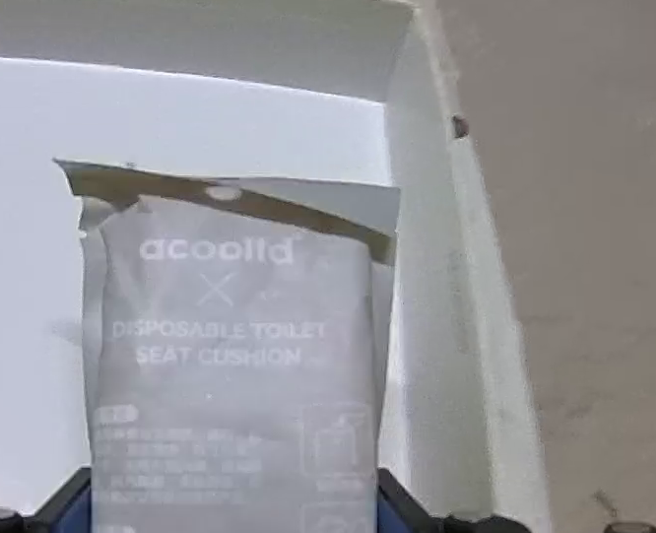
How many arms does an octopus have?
Eight arms

From the camera's viewpoint, is the spot at x=17, y=129 closer in than the grey sachet at x=239, y=408? (yes/no)
No.

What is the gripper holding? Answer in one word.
Packet

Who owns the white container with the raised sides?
I can't tell from the photo who owns it.

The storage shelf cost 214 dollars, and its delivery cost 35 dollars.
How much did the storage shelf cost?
The storage shelf cost 214 dollars.

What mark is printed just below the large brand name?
There is a thin, pale X just below the brand name.

